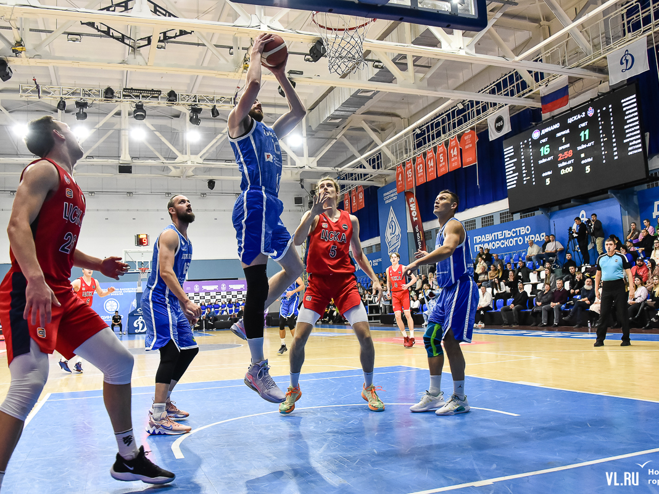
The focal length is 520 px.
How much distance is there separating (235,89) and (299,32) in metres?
9.38

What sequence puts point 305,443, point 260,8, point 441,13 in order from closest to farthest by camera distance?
point 305,443 → point 441,13 → point 260,8

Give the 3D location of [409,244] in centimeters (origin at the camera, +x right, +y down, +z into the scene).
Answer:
(341, -11, 2224)

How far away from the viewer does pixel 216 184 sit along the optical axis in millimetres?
29946

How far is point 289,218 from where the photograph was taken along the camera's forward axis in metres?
31.9

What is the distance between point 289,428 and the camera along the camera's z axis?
11.7ft

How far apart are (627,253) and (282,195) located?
855 inches

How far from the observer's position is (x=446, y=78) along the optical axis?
19605mm

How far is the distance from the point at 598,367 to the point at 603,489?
3975 mm

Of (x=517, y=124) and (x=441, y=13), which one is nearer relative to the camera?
(x=441, y=13)

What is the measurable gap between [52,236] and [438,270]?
2935 millimetres

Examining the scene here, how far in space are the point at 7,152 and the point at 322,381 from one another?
2557cm

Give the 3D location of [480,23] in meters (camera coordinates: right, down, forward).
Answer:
(1.75, -2.58, 6.01)

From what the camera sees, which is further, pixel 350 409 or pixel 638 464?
pixel 350 409

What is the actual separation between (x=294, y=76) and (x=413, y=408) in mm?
11155

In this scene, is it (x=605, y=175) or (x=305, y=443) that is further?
(x=605, y=175)

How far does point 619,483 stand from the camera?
219cm

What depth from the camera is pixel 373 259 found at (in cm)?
2640

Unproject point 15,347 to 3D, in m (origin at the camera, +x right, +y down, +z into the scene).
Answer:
(-1.31, 0.42, 2.16)

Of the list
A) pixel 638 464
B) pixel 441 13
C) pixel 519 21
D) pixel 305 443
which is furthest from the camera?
pixel 519 21

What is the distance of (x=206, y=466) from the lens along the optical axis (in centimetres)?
275

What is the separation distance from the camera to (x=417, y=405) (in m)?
3.97

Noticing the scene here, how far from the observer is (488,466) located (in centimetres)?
249
